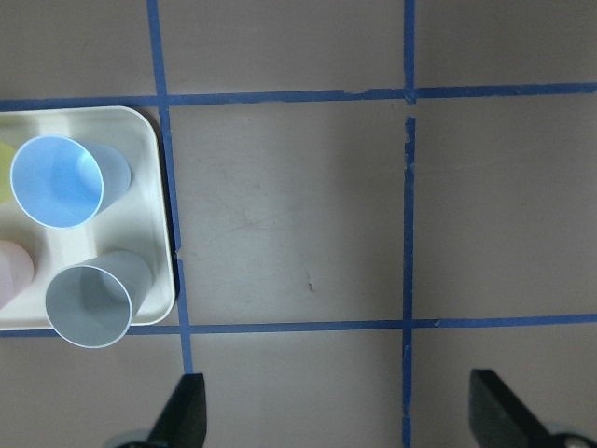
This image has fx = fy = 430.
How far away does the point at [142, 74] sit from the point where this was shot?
415 mm
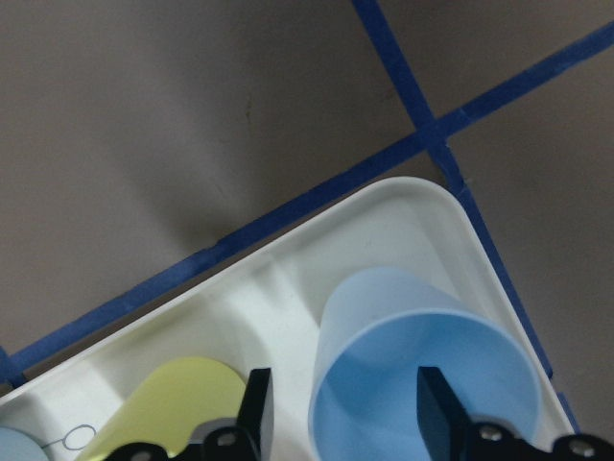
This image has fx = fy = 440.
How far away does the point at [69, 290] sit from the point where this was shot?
216 mm
